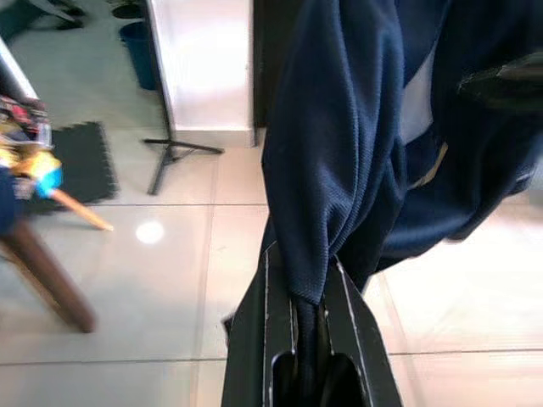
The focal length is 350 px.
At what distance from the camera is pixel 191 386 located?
833 mm

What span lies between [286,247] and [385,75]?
0.066m

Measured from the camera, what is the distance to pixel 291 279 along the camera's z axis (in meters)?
0.078

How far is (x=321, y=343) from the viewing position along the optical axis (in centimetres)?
6.9

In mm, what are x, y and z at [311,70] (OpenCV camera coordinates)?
(10, -36, 92)

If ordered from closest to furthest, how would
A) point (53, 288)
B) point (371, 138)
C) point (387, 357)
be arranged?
point (387, 357) < point (371, 138) < point (53, 288)

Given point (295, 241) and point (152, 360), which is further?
point (152, 360)

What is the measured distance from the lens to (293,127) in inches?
3.35

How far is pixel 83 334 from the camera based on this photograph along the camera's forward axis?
903 millimetres

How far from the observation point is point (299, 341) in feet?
0.240

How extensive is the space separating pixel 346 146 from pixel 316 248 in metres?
0.026

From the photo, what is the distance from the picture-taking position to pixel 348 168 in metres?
0.084

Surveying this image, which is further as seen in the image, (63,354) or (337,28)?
(63,354)

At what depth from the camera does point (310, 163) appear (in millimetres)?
83

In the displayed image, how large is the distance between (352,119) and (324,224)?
0.026 m

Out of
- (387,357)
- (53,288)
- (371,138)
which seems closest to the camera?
(387,357)

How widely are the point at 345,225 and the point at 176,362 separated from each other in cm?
90.9

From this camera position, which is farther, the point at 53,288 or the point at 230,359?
the point at 53,288

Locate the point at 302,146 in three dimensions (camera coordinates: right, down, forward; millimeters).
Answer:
(7, -14, 84)

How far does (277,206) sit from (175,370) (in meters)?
0.906

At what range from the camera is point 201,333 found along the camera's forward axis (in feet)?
3.009

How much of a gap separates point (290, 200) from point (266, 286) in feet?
0.071

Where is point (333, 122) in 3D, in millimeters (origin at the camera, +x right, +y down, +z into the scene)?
(15, -20, 84)
